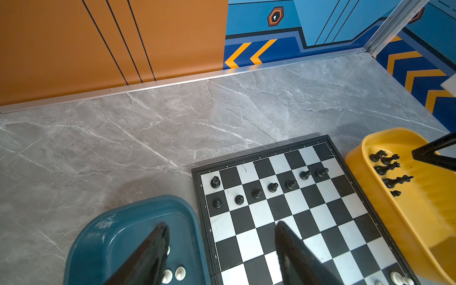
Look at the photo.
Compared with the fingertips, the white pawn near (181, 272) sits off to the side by 6.1 cm to the left.
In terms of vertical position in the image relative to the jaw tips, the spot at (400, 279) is further down.
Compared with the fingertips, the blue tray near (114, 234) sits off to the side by 17.3 cm to the left.
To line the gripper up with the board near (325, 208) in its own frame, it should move 19.2 cm to the right and 14.9 cm down.
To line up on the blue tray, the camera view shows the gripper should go down.
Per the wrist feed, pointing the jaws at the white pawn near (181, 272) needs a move down.
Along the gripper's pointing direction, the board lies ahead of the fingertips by 14.6 cm.
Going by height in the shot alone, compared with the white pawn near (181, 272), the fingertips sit higher.
